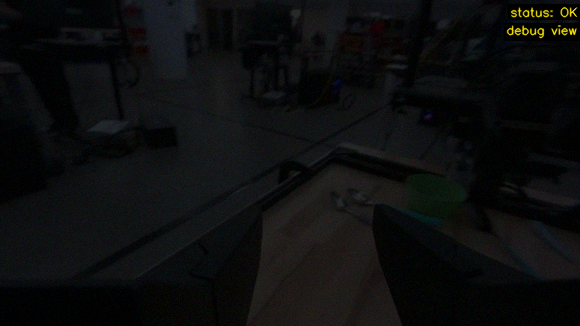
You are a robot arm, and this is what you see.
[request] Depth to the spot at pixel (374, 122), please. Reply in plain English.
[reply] Depth: 445cm.
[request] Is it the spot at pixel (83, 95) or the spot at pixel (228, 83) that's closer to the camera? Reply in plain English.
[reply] The spot at pixel (83, 95) is closer to the camera.
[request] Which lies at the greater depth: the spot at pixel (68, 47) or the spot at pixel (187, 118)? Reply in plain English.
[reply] The spot at pixel (187, 118) is further away.
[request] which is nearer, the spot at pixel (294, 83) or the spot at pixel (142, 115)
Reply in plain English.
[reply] The spot at pixel (142, 115), it seems.
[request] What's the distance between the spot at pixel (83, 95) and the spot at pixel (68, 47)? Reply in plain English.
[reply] Straight line: 213cm.
